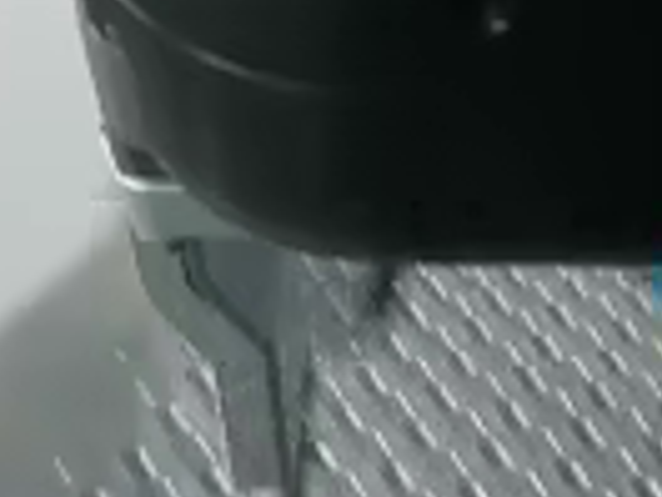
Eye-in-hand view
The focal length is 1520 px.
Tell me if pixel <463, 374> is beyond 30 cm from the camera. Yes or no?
yes
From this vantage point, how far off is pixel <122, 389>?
around 40.0 cm
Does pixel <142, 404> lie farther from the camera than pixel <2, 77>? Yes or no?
no
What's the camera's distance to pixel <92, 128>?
around 144.0 cm
